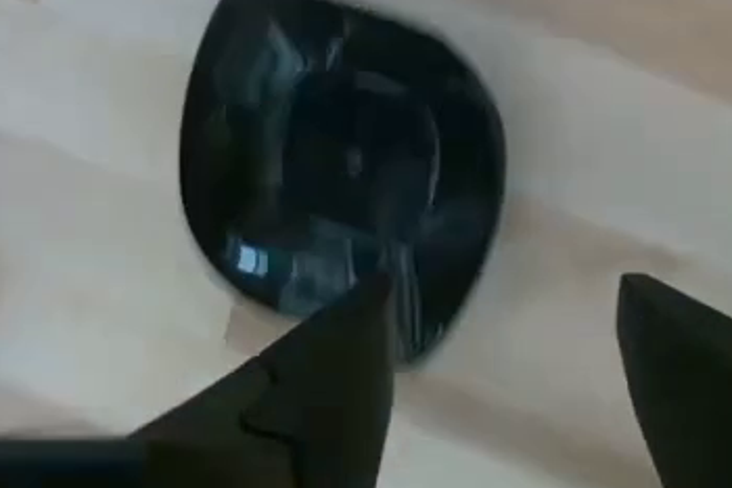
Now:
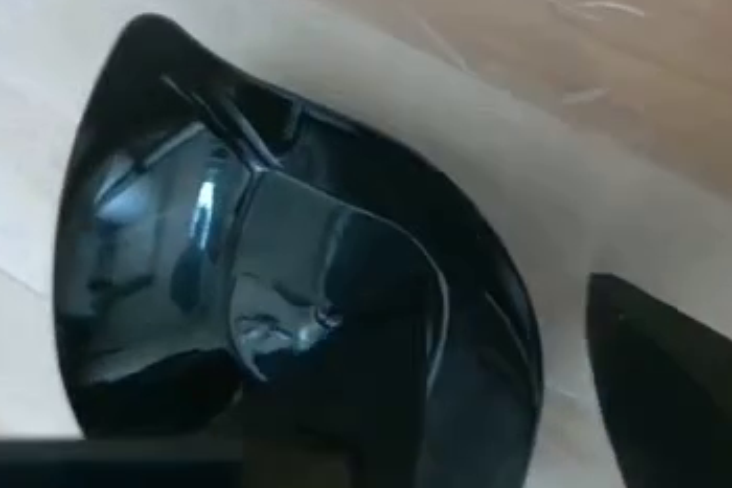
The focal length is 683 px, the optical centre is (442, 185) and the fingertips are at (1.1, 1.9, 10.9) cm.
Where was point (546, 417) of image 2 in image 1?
[507, 210]
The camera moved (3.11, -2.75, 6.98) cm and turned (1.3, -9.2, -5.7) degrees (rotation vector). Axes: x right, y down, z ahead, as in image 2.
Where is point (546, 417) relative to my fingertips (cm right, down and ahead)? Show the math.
Match in image 1: (507, 210)
Lens distortion: small
With the camera's turn undone = (507, 210) rotated by (-1.3, 9.2, 5.7) degrees = (617, 239)
Disparity in y = 239 − 417 = -178 px
Pixels from centre = 239 − 185 = 54 px
Depth = (focal length × move down − pixels from centre × move ahead) ÷ disparity = (683 × (-2.75) − 54 × 6.98) ÷ (-178) = (-1878.25 − 376.92) ÷ (-178) = -2255.17 ÷ (-178) = 12.7 cm
Right of the camera = (x − centre x) × depth ÷ focal length = (546 − 442) × 12.7 ÷ 683 = 1.9 cm
Down from the camera = (y − centre y) × depth ÷ focal length = (417 − 185) × 12.7 ÷ 683 = 4.3 cm
Offset = (right, down, depth) − fingertips = (1.9, 4.3, 12.7) − (1.1, 1.9, 10.9) = (0.8, 2.4, 1.8) cm
Between the fingers? no
